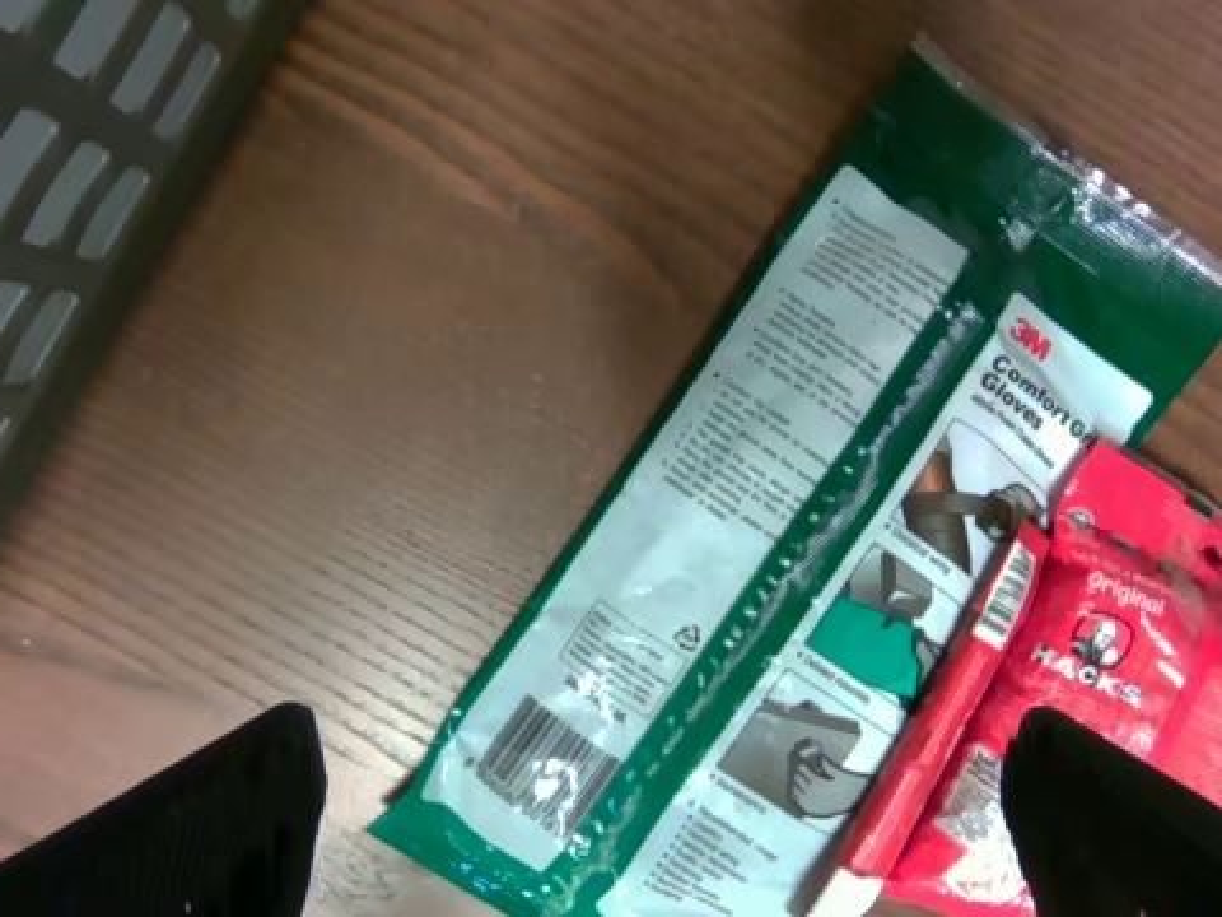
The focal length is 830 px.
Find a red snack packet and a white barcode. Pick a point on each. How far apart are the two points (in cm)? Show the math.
Red snack packet: pixel (1174, 640), depth: about 24.8 cm
White barcode: pixel (546, 767), depth: about 25.9 cm
Offset in the image plane: about 19.6 cm
Depth offset = 25.9 - 24.8 = 1.1 cm
Straight-line distance = sqrt(offset in the image plane^2 + depth offset^2) = sqrt(19.6^2 + 1.1^2) = 19.6 cm
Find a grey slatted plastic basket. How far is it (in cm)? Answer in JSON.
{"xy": [36, 113], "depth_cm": 16.0}
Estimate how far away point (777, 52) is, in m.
0.272
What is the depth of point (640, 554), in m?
0.258
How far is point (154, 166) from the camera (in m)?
0.211
